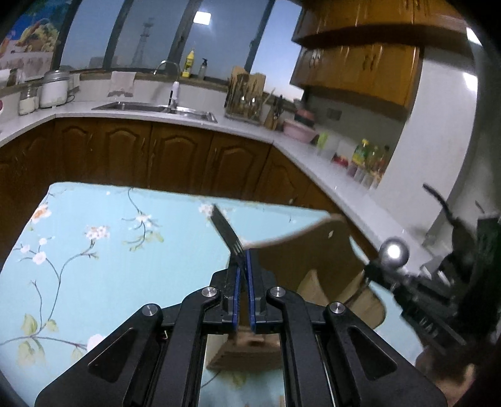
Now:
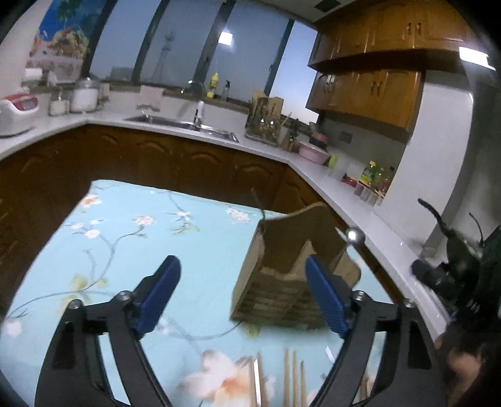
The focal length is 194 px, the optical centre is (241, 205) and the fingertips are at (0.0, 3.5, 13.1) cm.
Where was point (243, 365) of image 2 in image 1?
out of view
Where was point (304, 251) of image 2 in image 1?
[306, 287]
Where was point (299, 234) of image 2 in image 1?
[296, 259]
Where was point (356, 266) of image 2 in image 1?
[378, 301]
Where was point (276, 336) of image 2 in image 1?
[268, 381]
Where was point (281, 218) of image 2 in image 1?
[273, 243]
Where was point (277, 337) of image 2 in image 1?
[269, 382]
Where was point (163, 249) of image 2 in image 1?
[116, 272]
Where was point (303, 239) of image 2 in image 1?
[305, 266]
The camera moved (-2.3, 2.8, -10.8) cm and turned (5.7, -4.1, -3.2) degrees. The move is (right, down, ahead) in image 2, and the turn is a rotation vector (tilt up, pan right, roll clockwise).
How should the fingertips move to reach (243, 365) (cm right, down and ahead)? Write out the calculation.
In image 1: out of view, so can't triangulate
Estimated depth ≈ 18.8 cm
Right of the camera ≈ 0.3 cm
Down from the camera ≈ 20.9 cm
From the fingertips = (right, down, depth) − fingertips = (0.3, 20.9, 18.8) − (0.0, 3.5, 13.1) = (0.3, 17.4, 5.7) cm
Between the fingers? no
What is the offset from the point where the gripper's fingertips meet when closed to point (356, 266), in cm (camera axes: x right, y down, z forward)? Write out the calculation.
In image 1: (378, 301)
Lens distortion: too large to triangulate
Estimated depth ≈ 21.9 cm
Right of the camera ≈ 15.6 cm
Down from the camera ≈ 8.2 cm
From the fingertips = (right, down, depth) − fingertips = (15.6, 8.2, 21.9) − (0.0, 3.5, 13.1) = (15.6, 4.7, 8.8) cm
Between the fingers? no
